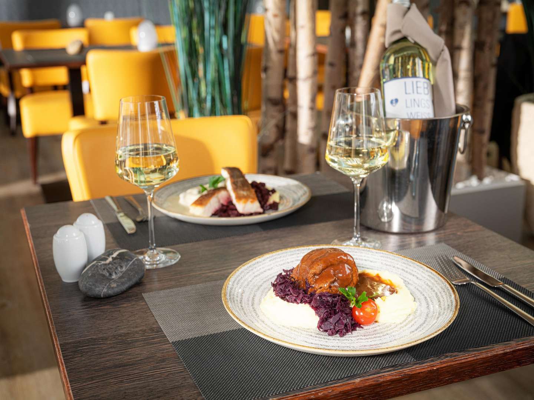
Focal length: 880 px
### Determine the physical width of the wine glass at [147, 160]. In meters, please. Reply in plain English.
Around 0.09 m, I'd say.

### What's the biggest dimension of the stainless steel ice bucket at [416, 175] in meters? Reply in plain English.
0.22 m, roughly.

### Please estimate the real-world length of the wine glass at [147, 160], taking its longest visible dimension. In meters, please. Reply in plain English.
That's around 0.24 m.

